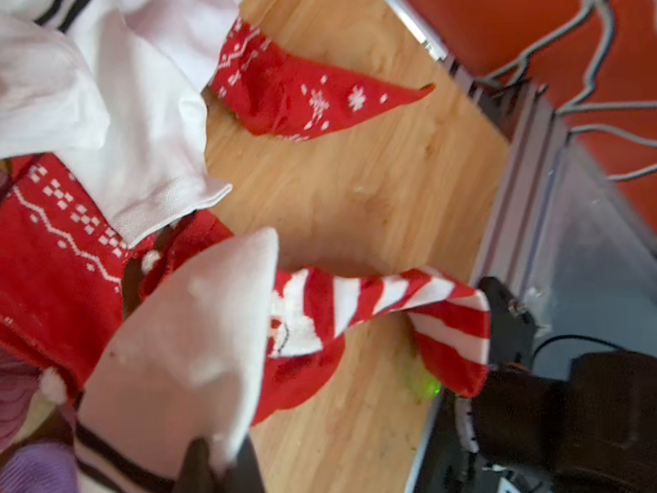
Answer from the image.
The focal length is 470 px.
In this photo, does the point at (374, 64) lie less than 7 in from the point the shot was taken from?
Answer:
No
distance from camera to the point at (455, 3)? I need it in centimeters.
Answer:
Roughly 49.9 cm.
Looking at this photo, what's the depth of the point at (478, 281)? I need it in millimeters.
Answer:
Its depth is about 445 mm.
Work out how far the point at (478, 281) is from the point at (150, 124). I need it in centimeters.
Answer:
Close to 31.9 cm.
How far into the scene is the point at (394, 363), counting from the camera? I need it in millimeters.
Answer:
That's 371 mm.
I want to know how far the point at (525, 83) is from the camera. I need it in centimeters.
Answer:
It's about 54.8 cm away.
